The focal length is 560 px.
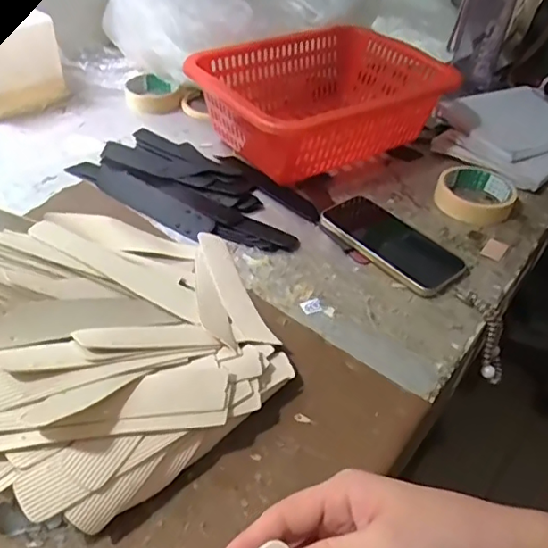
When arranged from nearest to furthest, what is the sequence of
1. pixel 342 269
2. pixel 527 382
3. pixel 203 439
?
pixel 203 439, pixel 342 269, pixel 527 382

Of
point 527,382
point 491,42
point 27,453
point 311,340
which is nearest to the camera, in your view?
point 27,453

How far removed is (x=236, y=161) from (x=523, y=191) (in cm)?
36.9

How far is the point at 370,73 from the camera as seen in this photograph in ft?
2.697

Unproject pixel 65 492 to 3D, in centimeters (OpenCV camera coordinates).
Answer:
(-12.8, 13.4, 34.2)

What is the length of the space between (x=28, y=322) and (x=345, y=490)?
245mm

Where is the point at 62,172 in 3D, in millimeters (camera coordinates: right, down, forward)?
(-265, -126, 695)

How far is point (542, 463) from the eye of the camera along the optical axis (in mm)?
1254

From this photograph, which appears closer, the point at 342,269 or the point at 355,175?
the point at 342,269

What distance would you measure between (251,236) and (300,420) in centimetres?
23.3

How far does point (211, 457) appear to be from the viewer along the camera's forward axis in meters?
0.416

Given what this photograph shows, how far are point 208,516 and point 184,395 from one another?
0.083 metres

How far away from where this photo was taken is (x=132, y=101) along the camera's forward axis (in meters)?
0.825

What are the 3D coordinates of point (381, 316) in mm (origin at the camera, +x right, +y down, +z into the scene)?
(104, 41, 537)

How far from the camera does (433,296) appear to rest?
0.566 metres

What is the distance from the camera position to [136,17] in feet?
2.512

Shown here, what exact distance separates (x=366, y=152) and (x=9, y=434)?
0.568m

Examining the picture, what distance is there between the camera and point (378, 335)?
20.51 inches

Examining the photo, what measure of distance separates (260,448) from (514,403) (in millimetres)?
1053

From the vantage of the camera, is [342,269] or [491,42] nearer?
[342,269]

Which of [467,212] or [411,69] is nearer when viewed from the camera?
[467,212]

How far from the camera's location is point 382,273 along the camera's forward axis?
1.911 feet

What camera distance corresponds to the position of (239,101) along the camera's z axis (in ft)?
2.014
